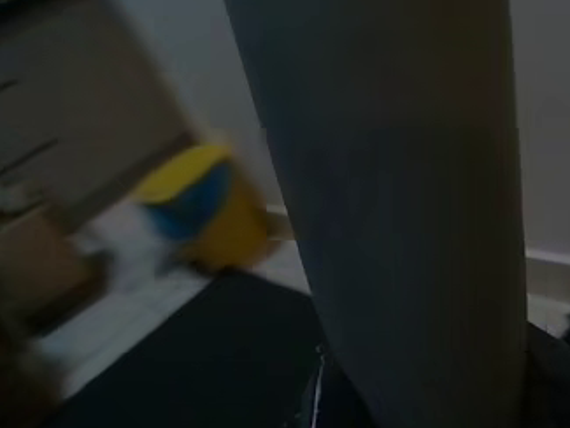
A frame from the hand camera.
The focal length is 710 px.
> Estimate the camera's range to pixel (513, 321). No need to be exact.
~7 cm.
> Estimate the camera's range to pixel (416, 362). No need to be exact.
~7 cm.
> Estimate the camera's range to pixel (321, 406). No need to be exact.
~7 cm.
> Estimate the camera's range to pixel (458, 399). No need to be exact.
~7 cm.
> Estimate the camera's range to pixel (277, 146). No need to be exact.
~6 cm.
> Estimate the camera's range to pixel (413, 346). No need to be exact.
~7 cm.
